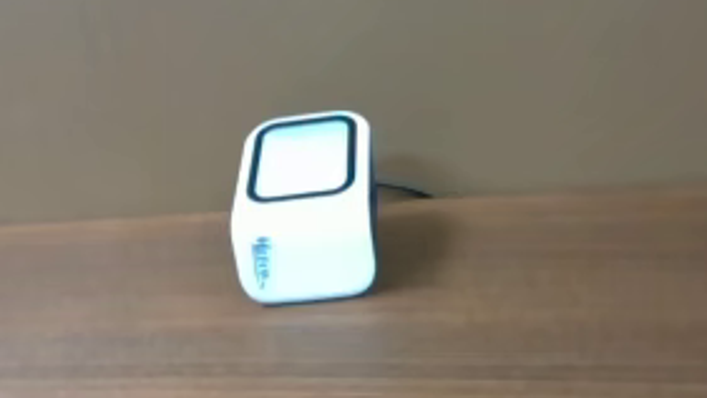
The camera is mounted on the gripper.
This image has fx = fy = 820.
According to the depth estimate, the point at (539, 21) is 56.7 cm from the camera.
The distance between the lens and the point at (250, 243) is 51.3 cm.
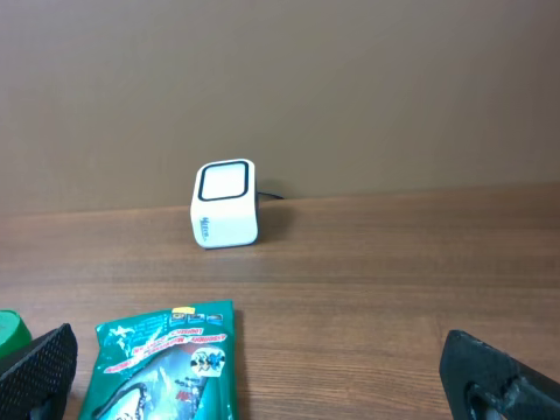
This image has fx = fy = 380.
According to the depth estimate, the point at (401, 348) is 32.7 cm from the camera.
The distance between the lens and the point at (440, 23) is 49.8 cm.
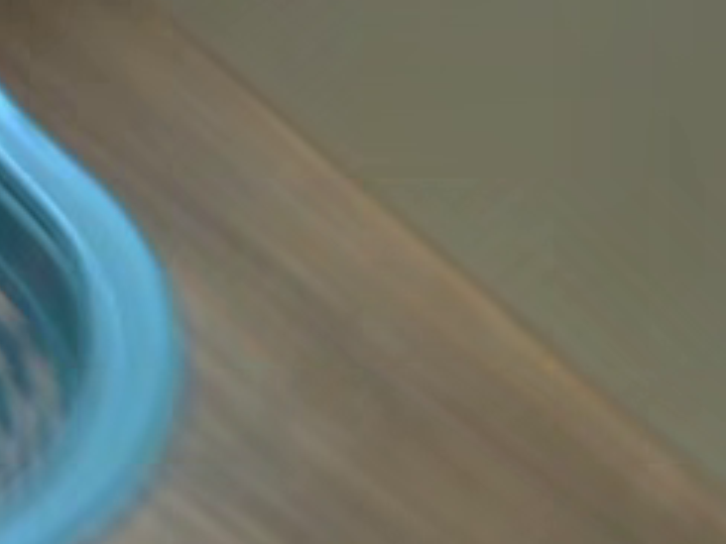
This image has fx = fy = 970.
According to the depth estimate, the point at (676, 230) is 57.6 cm from the camera.
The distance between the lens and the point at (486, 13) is 58.2 cm.
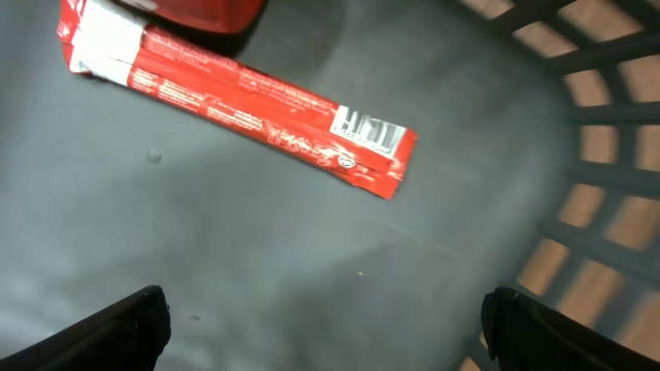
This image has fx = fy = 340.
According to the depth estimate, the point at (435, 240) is 16.9 cm from the camera.
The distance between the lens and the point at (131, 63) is 13.1 cm.
